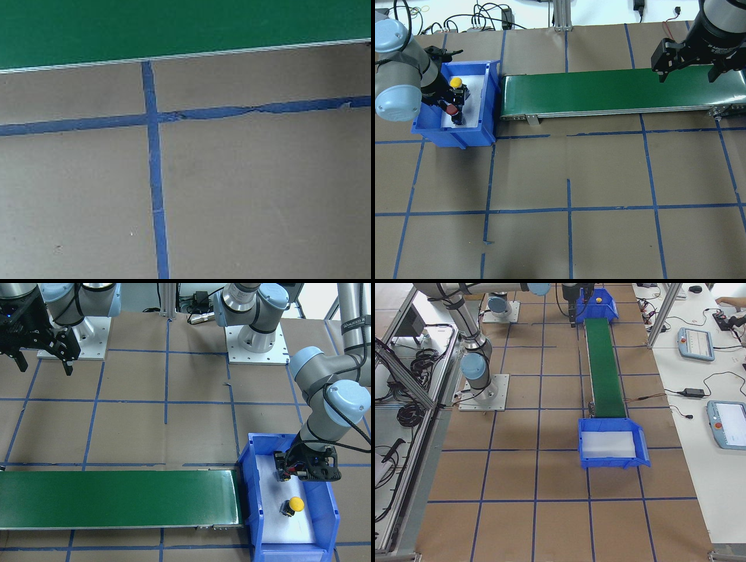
Question: Are the camera and the spot at (303, 228) separated by more than 120cm?
1: Yes
2: No
Answer: 2

Question: Are the camera and the spot at (360, 45) separated by more than 100cm?
1: No
2: Yes
Answer: 1

Question: Are the camera and the brown paper table at (292, 225) separated by more than 40cm?
1: Yes
2: No
Answer: 1

Question: Are the camera and the spot at (366, 45) separated by more than 110cm?
1: No
2: Yes
Answer: 1

Question: Are the camera and the spot at (20, 259) separated by more than 80cm?
1: No
2: Yes
Answer: 1

Question: Are the camera and the spot at (304, 31) separated by more than 20cm?
1: Yes
2: No
Answer: 1

Question: How far off is the spot at (131, 252) from whoever took this picture?
1: 127.4cm
2: 201.9cm
3: 80.4cm
4: 50.8cm
Answer: 4

